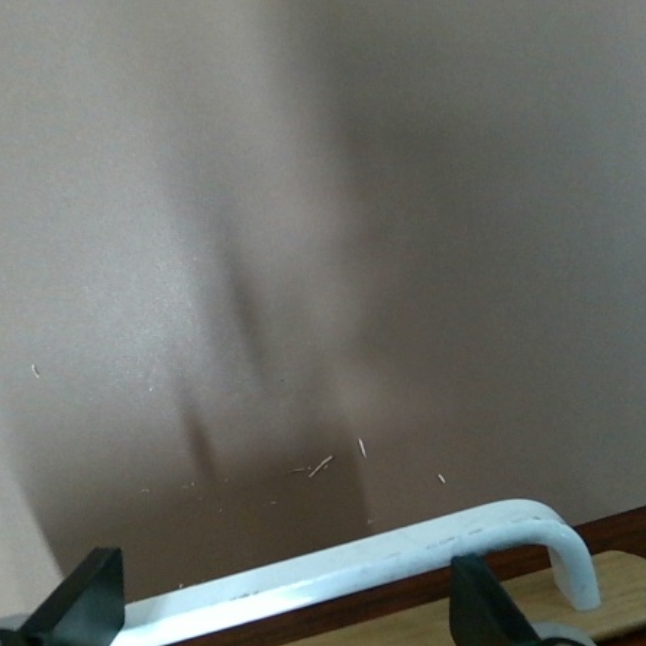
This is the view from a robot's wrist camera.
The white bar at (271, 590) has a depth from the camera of 15.2 centimeters.
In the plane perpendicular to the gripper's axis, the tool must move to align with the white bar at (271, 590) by 0.4 centimeters left and 0.1 centimeters down.
